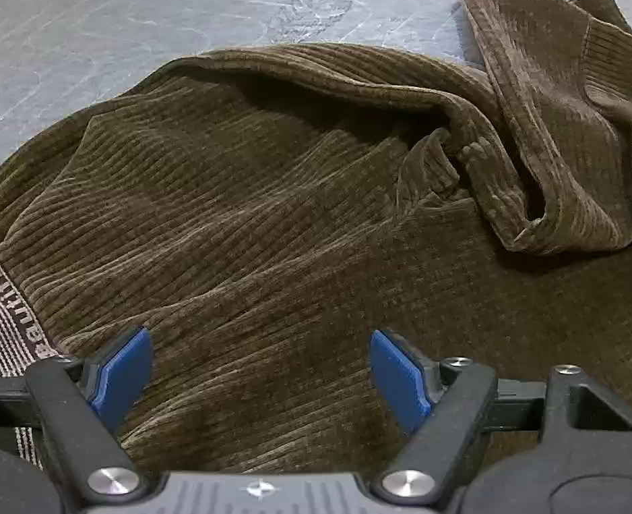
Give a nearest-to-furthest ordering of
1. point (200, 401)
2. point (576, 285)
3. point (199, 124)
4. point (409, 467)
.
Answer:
1. point (409, 467)
2. point (200, 401)
3. point (576, 285)
4. point (199, 124)

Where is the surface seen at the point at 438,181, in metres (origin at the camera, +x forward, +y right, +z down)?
(0.289, 0.072, -0.043)

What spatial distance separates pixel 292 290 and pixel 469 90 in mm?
177

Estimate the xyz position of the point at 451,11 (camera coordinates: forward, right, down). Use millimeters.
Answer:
(450, 140, -240)

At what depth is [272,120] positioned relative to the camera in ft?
1.13

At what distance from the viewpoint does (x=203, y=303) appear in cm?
25.0

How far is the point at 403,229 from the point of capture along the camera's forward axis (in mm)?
279

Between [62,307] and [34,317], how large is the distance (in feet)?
0.07

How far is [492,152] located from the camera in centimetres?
28.9

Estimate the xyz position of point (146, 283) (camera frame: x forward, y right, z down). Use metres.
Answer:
(0.268, -0.093, 0.015)

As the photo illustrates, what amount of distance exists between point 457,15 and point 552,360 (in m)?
0.35

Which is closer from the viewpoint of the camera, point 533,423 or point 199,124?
point 533,423

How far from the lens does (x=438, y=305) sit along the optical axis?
0.892 ft

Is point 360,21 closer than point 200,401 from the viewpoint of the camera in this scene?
No

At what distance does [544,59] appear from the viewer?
37.3 centimetres

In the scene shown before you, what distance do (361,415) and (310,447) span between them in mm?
30

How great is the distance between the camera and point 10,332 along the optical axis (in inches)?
9.79

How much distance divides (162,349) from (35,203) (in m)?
0.13

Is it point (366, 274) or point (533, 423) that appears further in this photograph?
point (366, 274)

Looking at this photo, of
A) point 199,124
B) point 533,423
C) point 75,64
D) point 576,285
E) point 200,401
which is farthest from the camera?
point 75,64

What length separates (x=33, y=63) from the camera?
40.3cm

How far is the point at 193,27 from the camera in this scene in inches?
16.76

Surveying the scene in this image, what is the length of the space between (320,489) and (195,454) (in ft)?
0.61
